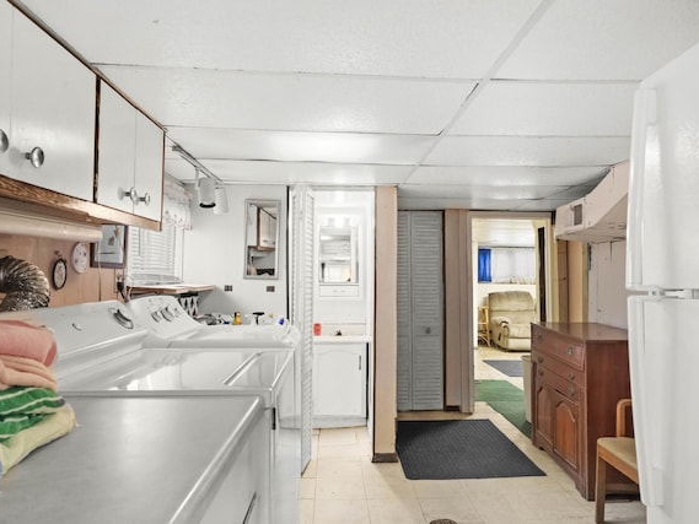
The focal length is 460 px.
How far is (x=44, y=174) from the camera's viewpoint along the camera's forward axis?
3.99 feet

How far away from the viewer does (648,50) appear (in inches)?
52.1

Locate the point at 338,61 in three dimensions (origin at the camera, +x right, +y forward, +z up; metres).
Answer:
(-0.03, 1.41, 0.62)

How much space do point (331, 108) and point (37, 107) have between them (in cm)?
97

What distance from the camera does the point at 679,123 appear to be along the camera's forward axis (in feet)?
3.21

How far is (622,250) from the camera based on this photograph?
3.32m

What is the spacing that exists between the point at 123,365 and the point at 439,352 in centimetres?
326

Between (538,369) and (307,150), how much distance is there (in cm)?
236

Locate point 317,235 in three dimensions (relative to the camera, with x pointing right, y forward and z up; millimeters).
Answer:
(-291, 4189, 248)

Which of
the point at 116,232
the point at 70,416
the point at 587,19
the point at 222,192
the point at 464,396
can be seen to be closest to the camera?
the point at 70,416

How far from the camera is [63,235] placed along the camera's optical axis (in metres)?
1.55

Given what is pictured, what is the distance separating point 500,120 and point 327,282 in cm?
268

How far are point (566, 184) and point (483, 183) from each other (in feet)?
1.97

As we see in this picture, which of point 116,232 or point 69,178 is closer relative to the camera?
point 69,178

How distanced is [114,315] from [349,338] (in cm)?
236

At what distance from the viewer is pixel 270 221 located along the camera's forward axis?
11.5ft

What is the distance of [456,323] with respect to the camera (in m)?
4.37

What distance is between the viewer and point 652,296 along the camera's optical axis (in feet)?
3.54

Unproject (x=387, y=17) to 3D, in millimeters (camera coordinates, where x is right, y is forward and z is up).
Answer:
(98, 1160, 624)

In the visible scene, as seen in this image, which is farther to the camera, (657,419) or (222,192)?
(222,192)

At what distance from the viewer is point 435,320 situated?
14.4 feet

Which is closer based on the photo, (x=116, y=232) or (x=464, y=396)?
(x=116, y=232)

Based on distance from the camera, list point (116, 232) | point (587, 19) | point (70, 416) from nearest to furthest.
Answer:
point (70, 416), point (587, 19), point (116, 232)
